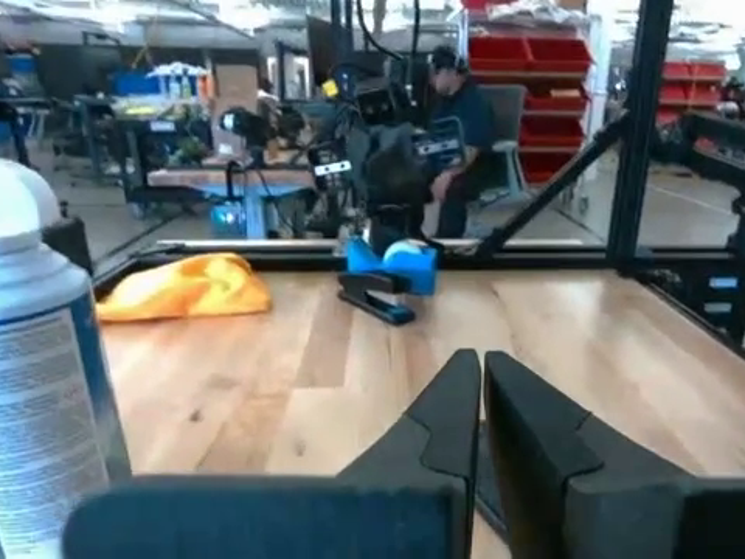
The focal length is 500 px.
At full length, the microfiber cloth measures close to 6.9 inches.
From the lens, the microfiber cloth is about 24.1 inches away.
